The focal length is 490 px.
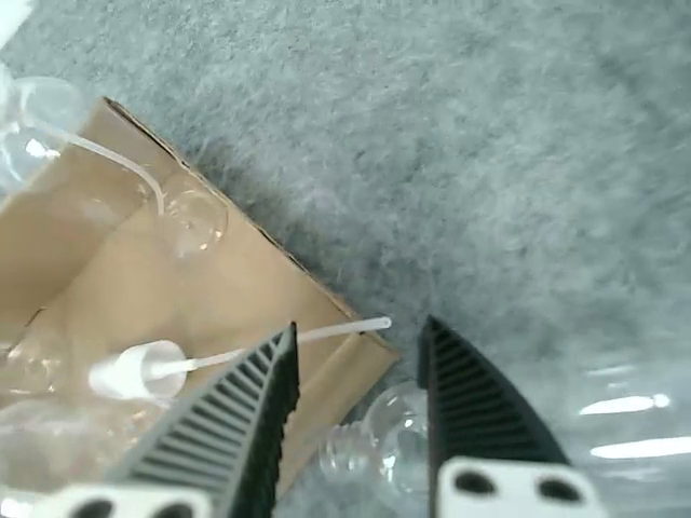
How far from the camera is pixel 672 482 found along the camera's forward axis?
0.497 ft

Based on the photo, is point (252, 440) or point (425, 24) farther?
point (425, 24)

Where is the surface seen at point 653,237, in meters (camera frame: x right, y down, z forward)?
(0.106, -0.008, 0.167)

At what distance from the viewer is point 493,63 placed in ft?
0.639

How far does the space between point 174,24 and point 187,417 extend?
214 mm

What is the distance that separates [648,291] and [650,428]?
0.044 m

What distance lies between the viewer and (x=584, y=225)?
17.5 centimetres

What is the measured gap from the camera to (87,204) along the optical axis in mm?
215

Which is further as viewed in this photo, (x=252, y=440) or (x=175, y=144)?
(x=175, y=144)

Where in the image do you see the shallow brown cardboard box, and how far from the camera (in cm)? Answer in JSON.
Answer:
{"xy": [254, 276], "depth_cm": 20.4}

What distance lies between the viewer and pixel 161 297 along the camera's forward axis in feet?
0.708

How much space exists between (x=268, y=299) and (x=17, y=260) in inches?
4.45

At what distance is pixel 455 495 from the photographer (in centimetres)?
7.3

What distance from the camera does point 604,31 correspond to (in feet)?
0.609

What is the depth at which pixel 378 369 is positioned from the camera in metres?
0.175

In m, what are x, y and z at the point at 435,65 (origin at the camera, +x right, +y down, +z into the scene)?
(0.038, -0.081, 0.201)

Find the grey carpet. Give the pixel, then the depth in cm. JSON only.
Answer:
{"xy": [518, 162], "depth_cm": 18.5}

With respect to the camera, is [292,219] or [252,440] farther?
[292,219]

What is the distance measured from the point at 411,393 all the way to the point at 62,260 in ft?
0.555
